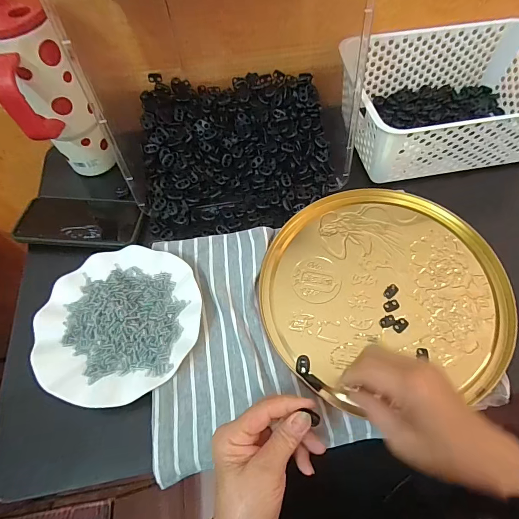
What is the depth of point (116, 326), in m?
0.396
